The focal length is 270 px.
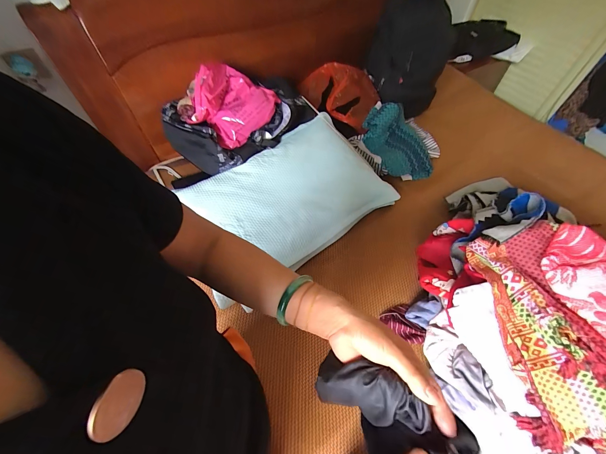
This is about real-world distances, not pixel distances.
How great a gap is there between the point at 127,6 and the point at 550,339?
1.816m

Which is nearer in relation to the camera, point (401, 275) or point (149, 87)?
point (401, 275)

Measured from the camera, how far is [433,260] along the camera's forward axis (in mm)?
842

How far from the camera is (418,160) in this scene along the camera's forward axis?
1138 millimetres

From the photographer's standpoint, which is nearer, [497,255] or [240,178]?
[497,255]

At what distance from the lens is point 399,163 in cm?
111.8

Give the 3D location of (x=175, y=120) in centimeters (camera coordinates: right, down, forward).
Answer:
(-47.9, -40.0, 102.4)

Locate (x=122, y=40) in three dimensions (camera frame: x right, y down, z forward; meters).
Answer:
(-0.797, -0.823, 1.202)

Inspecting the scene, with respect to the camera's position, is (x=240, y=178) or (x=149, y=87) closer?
(x=240, y=178)

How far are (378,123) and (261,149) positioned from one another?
0.503 metres

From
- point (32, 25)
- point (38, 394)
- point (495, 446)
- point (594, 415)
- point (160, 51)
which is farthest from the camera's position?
point (160, 51)

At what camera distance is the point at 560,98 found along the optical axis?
186.3 centimetres

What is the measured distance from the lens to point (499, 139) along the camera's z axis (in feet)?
3.922

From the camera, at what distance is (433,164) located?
120.5cm

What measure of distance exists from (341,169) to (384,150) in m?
0.310

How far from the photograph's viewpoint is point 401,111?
122.9 cm

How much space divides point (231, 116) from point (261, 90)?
0.152m

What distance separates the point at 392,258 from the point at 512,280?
1.123ft

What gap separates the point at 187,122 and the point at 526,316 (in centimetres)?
115.4

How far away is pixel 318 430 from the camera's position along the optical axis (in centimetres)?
67.6

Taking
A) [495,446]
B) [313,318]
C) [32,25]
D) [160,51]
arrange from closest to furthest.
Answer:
[313,318] < [495,446] < [32,25] < [160,51]

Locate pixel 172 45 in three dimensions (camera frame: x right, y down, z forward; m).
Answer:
(-0.573, -0.799, 1.200)

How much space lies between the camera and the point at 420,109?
4.465 feet
